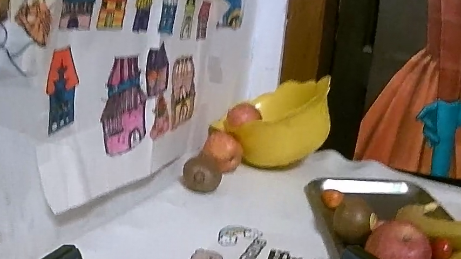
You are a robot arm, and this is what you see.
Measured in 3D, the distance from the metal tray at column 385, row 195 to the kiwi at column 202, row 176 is 0.303 m.
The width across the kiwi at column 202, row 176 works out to 0.055 m.
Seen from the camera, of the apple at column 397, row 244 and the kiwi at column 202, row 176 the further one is the kiwi.
